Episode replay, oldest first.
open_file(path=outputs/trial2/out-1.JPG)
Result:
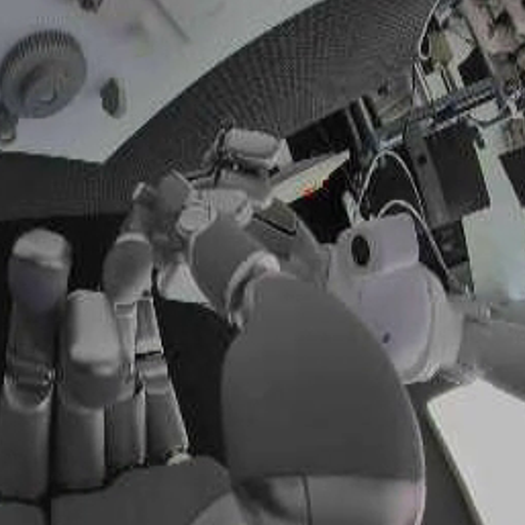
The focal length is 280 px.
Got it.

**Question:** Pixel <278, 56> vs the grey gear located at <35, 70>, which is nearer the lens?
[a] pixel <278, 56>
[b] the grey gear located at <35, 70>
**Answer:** [b]

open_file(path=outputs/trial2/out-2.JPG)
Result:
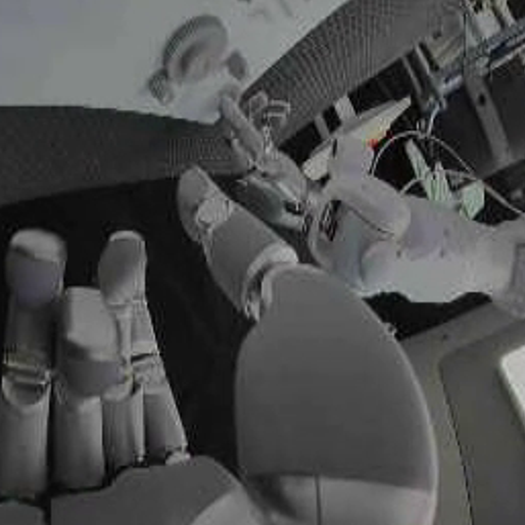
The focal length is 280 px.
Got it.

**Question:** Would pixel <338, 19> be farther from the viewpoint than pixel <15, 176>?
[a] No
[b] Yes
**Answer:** [b]

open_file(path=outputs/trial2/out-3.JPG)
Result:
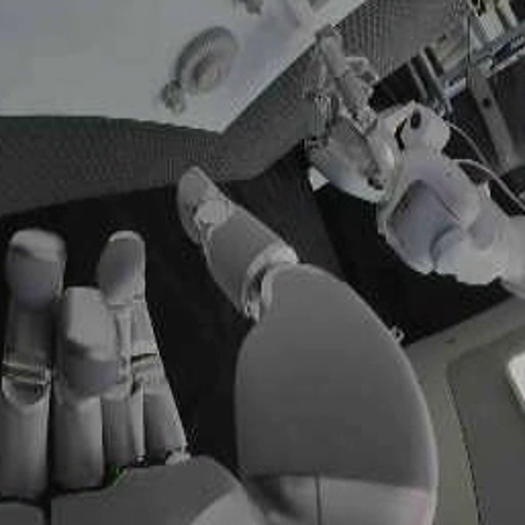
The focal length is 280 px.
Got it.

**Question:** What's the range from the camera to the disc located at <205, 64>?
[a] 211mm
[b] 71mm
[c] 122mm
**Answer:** [a]

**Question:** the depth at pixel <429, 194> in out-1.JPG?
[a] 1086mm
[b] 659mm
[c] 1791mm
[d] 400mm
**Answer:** [a]

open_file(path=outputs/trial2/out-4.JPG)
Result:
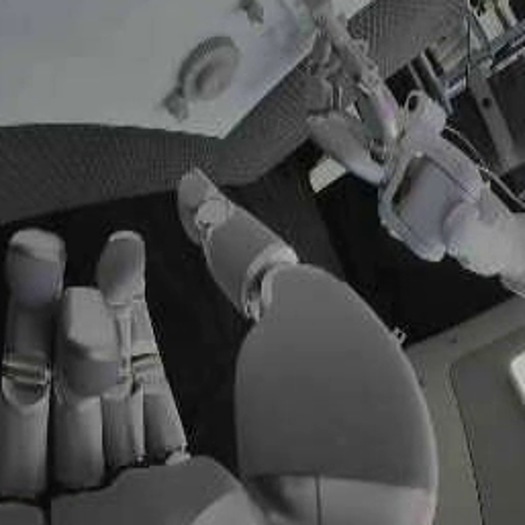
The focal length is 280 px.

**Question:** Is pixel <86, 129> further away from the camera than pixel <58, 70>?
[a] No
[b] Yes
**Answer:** [b]

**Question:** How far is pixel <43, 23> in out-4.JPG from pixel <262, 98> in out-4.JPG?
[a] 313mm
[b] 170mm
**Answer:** [a]

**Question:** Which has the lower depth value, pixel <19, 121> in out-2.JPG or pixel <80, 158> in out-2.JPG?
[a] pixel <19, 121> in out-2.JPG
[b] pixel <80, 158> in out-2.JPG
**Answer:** [a]

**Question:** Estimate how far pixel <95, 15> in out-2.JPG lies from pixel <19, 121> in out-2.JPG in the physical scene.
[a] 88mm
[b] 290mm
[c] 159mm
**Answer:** [a]

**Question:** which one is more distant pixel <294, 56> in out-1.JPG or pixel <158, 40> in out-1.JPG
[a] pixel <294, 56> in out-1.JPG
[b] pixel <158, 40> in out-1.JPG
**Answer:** [a]

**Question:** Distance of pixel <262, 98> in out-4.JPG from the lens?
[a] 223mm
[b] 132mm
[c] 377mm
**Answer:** [c]

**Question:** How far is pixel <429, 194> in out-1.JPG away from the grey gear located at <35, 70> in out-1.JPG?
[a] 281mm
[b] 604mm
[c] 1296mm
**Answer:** [c]

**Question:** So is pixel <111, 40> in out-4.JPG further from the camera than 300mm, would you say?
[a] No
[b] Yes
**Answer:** [a]

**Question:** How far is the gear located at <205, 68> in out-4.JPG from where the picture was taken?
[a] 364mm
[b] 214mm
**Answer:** [b]

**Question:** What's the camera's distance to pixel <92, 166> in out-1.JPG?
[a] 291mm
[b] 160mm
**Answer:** [a]

